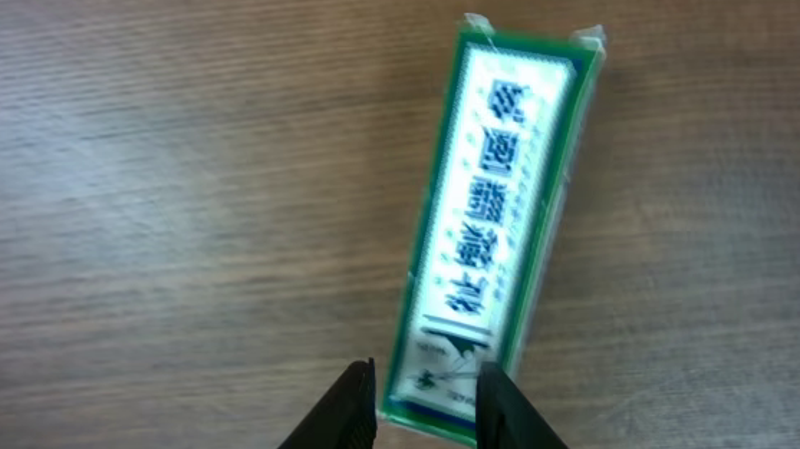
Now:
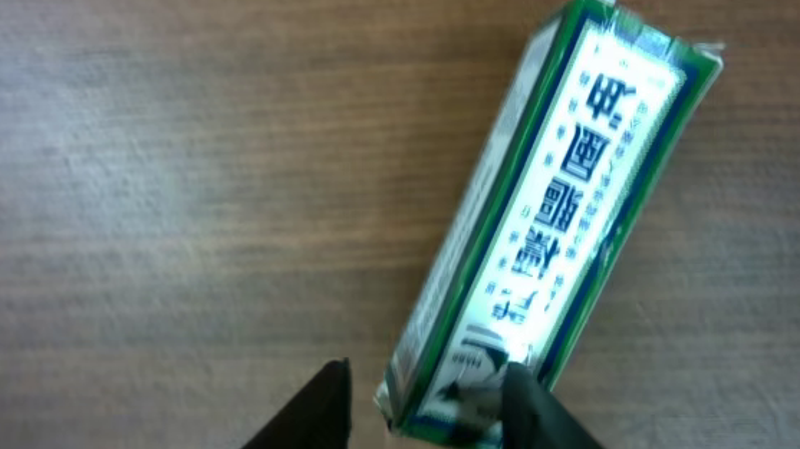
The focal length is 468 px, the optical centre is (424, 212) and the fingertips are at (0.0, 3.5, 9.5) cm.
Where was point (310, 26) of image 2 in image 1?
[299, 73]
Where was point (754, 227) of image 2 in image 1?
[711, 231]
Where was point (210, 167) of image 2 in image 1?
[217, 206]
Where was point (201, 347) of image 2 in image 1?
[221, 370]
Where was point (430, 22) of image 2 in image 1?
[406, 61]
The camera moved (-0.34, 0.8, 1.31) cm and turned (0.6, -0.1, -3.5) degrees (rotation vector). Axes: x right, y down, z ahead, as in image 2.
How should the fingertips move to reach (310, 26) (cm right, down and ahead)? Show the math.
In image 1: (299, 73)
Lens distortion: small
Corrected for the turn = (299, 73) rotated by (-0.6, 0.1, 3.5) degrees = (309, 71)
Disparity in y = 71 − 26 = 45 px
Pixels from centre = 71 − 212 = -141 px
Depth = (focal length × move down − pixels from centre × move ahead) ÷ disparity = (468 × 0.8 − (-141) × 1.31) ÷ 45 = (374.4 − (-184.71)) ÷ 45 = 559.11 ÷ 45 = 12.4 cm
Right of the camera = (x − centre x) × depth ÷ focal length = (310 − 424) × 12.4 ÷ 468 = -3.0 cm
Down from the camera = (y − centre y) × depth ÷ focal length = (26 − 212) × 12.4 ÷ 468 = -4.9 cm
From the fingertips = (right, down, depth) − fingertips = (-3.0, -4.9, 12.4) − (0.0, 3.5, 9.5) = (-3.0, -8.4, 2.9) cm
Would closing now pinch that exact spot? no
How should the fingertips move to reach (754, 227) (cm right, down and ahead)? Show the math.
In image 1: (711, 231)
Lens distortion: small
Corrected for the turn = (711, 231) rotated by (-0.6, 0.1, 3.5) degrees = (710, 253)
Disparity in x = 710 − 754 = -44 px
Pixels from centre = 710 − 424 = 286 px
Depth = (focal length × move right − pixels from centre × move ahead) ÷ disparity = (468 × (-0.34) − 286 × 1.31) ÷ (-44) = (-159.12 − 374.66) ÷ (-44) = -533.78 ÷ (-44) = 12.1 cm
Right of the camera = (x − centre x) × depth ÷ focal length = (754 − 424) × 12.1 ÷ 468 = 8.5 cm
Down from the camera = (y − centre y) × depth ÷ focal length = (227 − 212) × 12.1 ÷ 468 = 0.4 cm
From the fingertips = (right, down, depth) − fingertips = (8.5, 0.4, 12.1) − (0.0, 3.5, 9.5) = (8.5, -3.1, 2.6) cm
Would closing now pinch that exact spot? no
